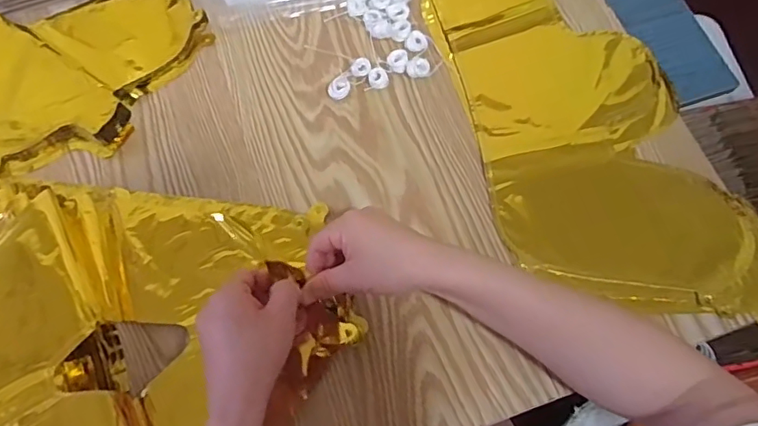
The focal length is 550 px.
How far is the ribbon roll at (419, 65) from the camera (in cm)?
52.6
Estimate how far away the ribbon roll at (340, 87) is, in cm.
51.5
